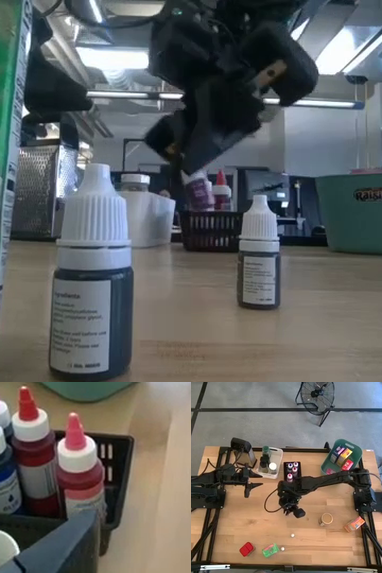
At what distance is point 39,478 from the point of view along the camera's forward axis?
341 mm

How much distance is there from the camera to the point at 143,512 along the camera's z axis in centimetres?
37.2

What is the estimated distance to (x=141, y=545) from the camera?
1.131ft

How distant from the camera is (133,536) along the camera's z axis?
35.2 centimetres

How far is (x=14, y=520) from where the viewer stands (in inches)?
11.91

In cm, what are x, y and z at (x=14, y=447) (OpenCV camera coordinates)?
(-6.3, -2.4, 32.6)

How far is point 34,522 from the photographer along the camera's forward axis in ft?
0.988

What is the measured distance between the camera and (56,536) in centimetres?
8.8

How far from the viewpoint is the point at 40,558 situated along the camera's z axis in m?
0.077

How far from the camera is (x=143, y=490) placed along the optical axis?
396 millimetres

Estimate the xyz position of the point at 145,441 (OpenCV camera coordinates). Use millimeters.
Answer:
(57, -41, 455)

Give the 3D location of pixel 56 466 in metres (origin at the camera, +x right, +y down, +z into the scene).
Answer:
(-0.028, -0.008, 0.298)
